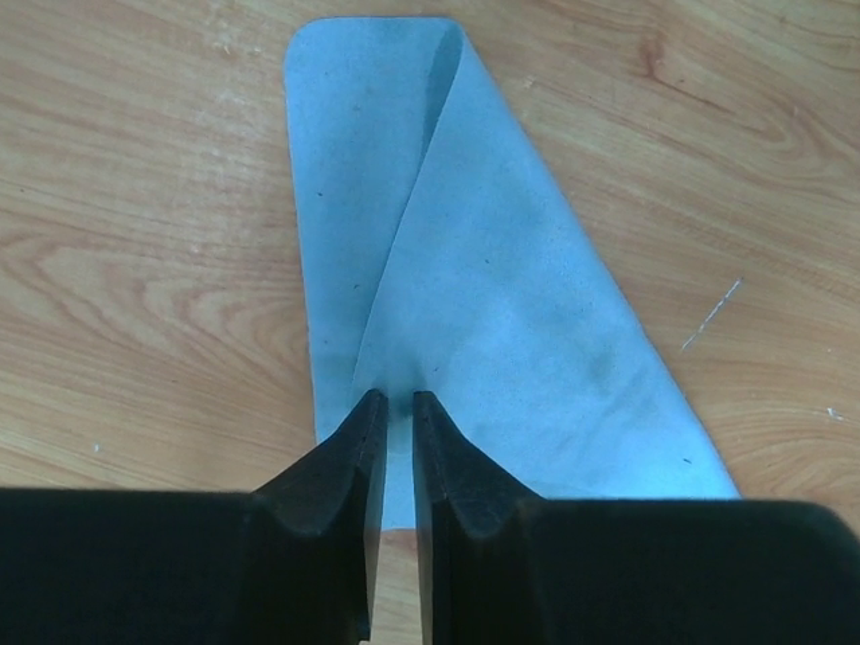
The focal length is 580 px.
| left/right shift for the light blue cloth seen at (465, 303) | 1.6 centimeters right |
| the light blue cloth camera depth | 14.0 centimeters |
